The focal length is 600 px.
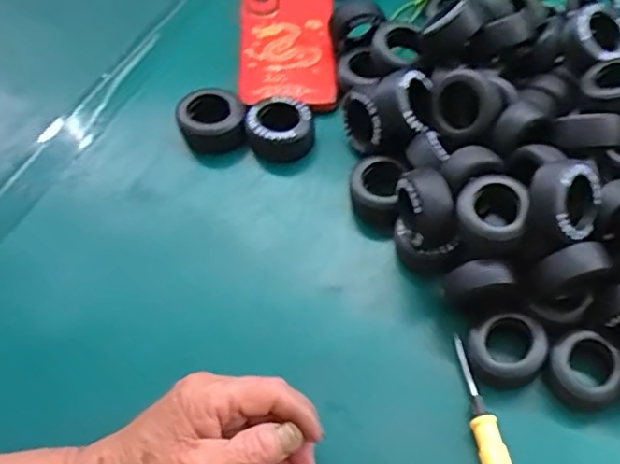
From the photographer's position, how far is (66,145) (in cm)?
49.8

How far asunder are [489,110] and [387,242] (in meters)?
0.12

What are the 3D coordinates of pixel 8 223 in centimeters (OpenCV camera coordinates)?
(-19.6, -0.1, 46.8)

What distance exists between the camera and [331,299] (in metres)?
0.41

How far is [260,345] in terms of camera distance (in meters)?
0.40

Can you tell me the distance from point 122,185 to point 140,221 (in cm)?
3.6

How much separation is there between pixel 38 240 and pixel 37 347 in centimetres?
7.6

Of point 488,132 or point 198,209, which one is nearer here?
point 488,132

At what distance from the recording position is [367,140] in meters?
0.46

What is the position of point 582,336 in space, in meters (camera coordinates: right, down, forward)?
(0.169, 0.065, 0.347)

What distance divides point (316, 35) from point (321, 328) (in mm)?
266

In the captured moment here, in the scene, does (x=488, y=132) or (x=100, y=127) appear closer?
(x=488, y=132)

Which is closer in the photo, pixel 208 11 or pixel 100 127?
pixel 100 127

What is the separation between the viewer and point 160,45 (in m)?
0.56

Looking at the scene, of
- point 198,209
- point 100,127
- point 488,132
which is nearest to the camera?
point 488,132

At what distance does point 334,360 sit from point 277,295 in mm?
61

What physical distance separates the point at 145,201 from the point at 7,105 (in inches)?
5.18

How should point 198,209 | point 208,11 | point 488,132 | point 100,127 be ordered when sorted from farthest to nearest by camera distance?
point 208,11 > point 100,127 > point 198,209 > point 488,132

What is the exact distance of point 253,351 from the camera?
0.40 metres

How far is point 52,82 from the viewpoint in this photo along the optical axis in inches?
20.90

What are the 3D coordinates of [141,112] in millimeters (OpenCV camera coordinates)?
(-120, -87, 511)

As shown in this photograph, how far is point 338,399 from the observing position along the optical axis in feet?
1.22

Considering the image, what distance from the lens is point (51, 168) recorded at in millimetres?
493
